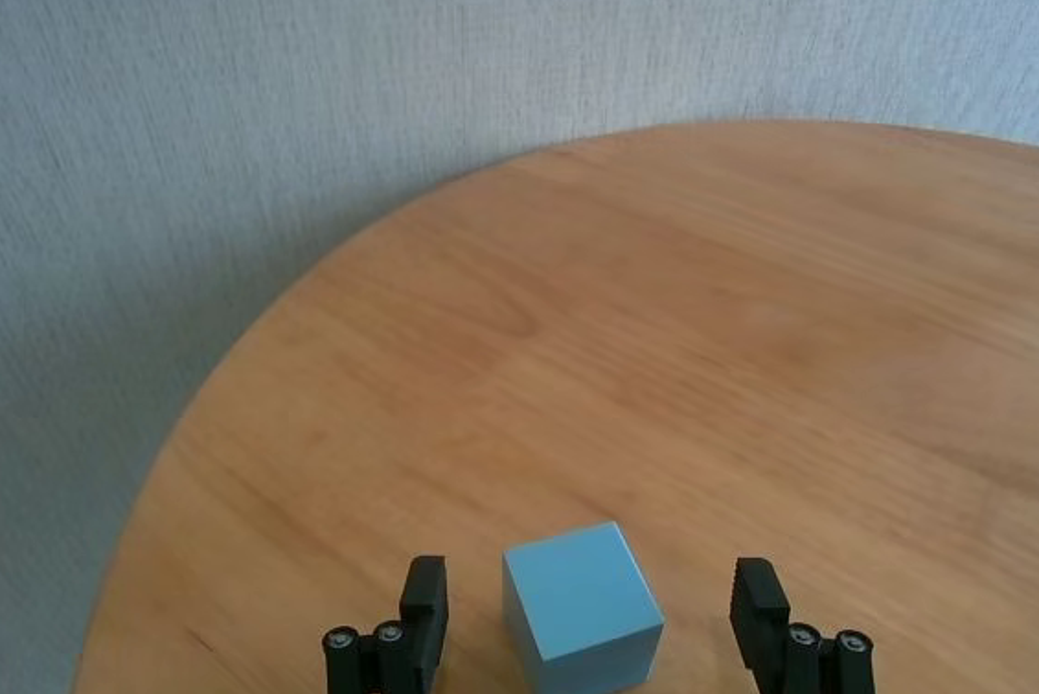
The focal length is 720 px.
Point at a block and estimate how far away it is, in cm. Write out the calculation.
Position in the image: (582, 612)
Edges: (557, 536), (610, 692)
Size in pixels = √((610 − 557)² + (692 − 536)²) = 165 px
Real size ≈ 4.1 cm
Distance = focal length × real size ÷ size in pixels = 720 × 4.1 ÷ 165 = 17.9 cm
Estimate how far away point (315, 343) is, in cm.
28.0
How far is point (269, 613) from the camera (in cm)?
19.5
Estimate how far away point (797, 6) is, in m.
0.430
